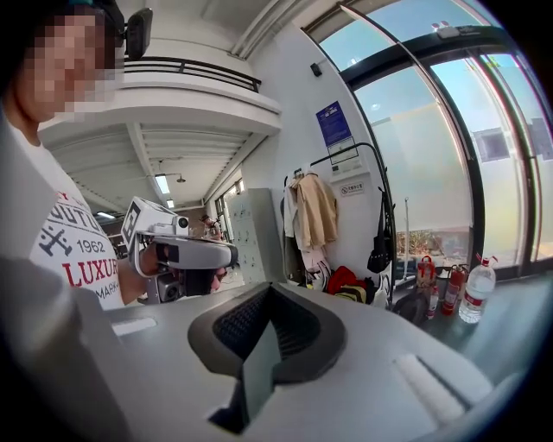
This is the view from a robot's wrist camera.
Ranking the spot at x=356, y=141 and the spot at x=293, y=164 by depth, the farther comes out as the spot at x=293, y=164.
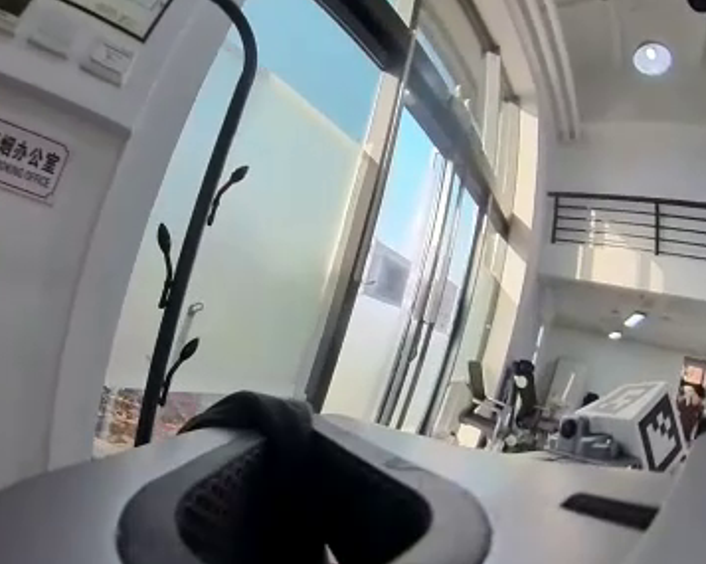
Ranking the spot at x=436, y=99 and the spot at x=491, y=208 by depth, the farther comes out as the spot at x=491, y=208.
